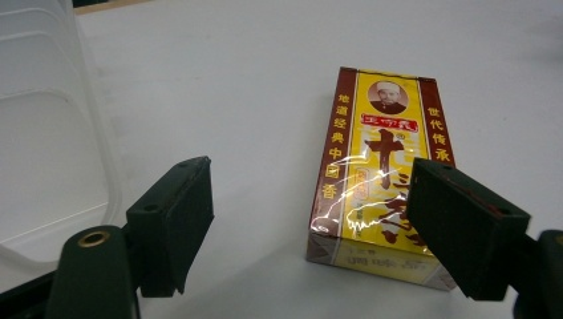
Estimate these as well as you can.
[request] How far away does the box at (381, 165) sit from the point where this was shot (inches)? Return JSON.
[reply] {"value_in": 4.9}
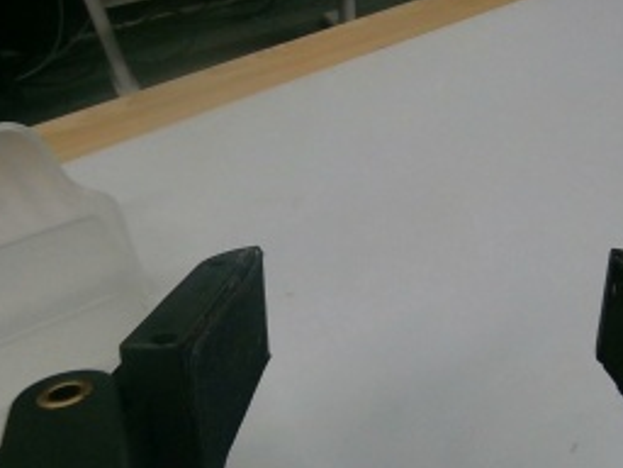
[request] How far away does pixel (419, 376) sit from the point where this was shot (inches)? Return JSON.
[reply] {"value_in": 9.4}
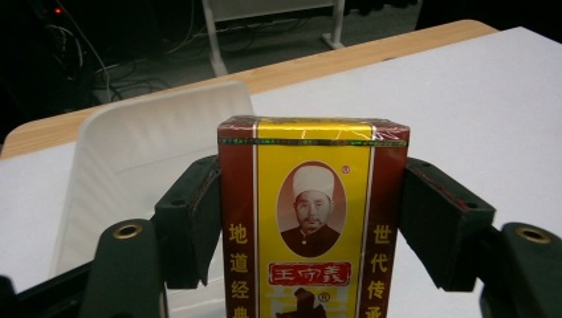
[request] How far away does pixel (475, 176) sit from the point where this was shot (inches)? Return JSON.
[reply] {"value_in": 11.0}
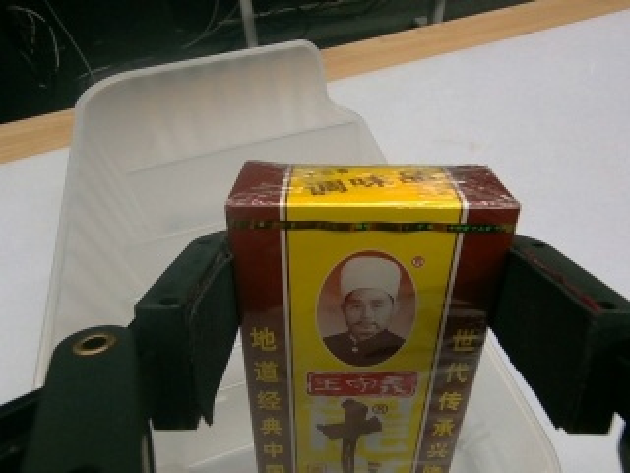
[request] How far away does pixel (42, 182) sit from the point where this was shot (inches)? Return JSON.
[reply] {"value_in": 12.1}
